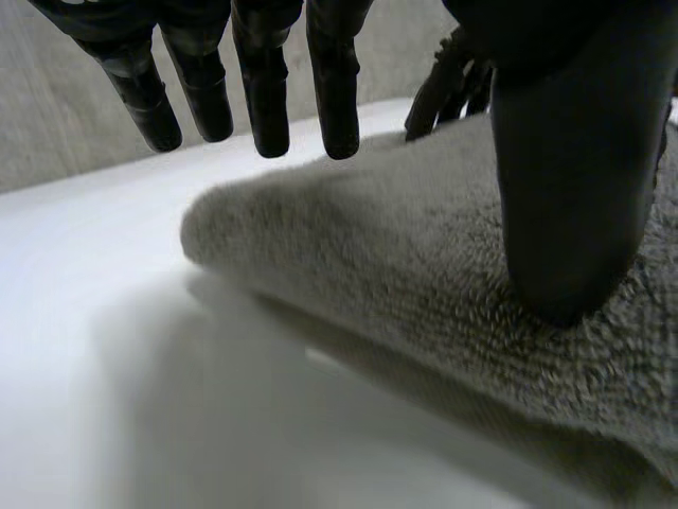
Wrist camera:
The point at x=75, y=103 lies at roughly 0.576 meters from the camera.
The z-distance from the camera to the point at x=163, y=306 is 0.223 meters.
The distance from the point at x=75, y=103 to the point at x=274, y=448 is 0.623 meters.
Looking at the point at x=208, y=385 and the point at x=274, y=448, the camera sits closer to the point at x=274, y=448.
